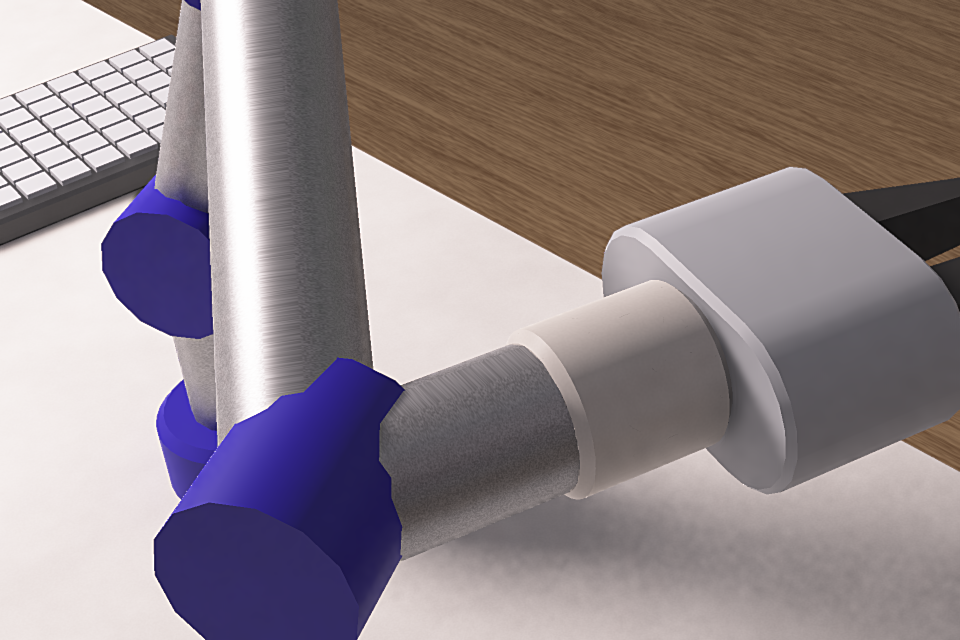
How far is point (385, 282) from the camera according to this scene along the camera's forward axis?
0.88m

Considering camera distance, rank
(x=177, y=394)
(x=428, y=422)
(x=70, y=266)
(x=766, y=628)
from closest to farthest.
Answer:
(x=428, y=422)
(x=766, y=628)
(x=177, y=394)
(x=70, y=266)

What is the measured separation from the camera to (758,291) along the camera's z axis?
0.51 meters

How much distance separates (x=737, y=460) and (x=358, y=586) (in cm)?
12.3

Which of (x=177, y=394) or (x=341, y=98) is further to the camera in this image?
(x=177, y=394)

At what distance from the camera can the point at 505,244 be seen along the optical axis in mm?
896

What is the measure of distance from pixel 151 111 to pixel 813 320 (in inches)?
23.09

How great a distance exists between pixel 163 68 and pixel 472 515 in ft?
2.05

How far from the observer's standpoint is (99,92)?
1.04m

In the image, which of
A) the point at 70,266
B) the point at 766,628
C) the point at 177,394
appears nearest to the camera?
the point at 766,628

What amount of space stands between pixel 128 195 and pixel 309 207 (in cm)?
47.5

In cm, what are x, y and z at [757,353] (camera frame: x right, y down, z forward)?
(7.2, 0.9, 49.5)

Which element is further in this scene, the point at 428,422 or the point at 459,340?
the point at 459,340

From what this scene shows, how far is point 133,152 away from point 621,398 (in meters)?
0.54

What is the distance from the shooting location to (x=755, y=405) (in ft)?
1.65

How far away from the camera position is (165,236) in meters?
0.68

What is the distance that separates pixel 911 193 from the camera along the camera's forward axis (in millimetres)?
571

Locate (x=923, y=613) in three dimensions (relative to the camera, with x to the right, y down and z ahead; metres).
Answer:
(0.156, 0.103, 0.667)

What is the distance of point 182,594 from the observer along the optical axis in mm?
475

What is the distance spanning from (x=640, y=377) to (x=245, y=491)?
0.364 feet

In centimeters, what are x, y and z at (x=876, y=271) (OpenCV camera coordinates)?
(10.8, -1.3, 51.5)

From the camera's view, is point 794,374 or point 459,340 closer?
point 794,374

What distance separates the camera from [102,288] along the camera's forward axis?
90.6 centimetres
